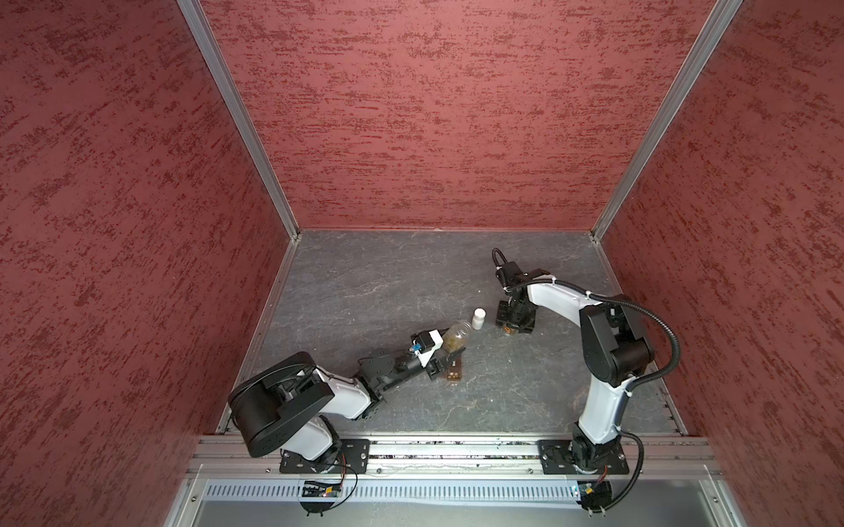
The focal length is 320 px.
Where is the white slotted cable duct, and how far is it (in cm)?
(565, 490), 72.3 cm
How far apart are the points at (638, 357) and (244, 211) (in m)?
1.051
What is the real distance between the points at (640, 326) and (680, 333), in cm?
47.3
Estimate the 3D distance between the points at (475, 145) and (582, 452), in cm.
84.2
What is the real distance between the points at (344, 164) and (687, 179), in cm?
98.9
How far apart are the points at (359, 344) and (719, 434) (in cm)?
92.8
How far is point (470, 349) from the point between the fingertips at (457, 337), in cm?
20.0
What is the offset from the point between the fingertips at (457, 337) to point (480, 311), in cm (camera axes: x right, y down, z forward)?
8.1, -3.5, 18.1
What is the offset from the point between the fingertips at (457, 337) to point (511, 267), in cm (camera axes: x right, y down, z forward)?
14.5, -16.6, 7.0
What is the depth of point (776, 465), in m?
0.624
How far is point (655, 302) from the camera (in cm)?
96.7
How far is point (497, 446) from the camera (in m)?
0.780
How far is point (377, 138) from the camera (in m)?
0.965
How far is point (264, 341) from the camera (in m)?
0.966
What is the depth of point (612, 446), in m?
0.658
